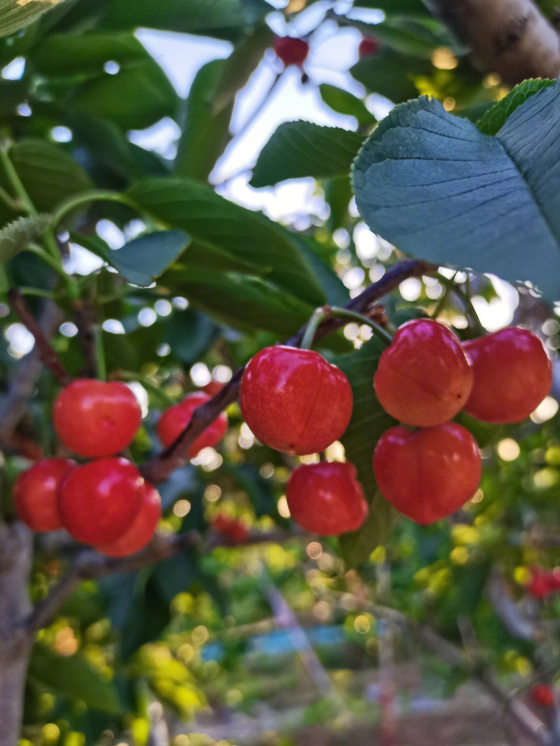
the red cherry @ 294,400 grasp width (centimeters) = 2.3
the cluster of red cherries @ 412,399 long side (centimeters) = 6.1
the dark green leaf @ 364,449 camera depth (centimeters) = 21.4
